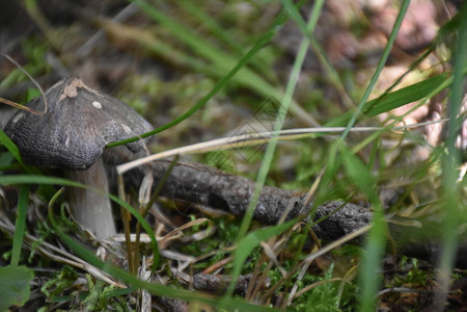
Prompt: Give me the range from the camera to the mushroom stem at x=91, y=201. Use cm. Roughly is fine. Digits only.
Response: 26

Prompt: Give me the range from the camera to the green grass blade at x=20, y=224. Use cm. Roughly is fine. Digits only.
Response: 23

Prompt: Give me the range from the camera to the piece of bark at x=223, y=283. Use cm. Roughly is fine. Digits only.
Response: 23

Prompt: Give me the range from the camera to the mushroom at x=77, y=144. Use cm. Roughly is fine. Digits only.
Response: 23

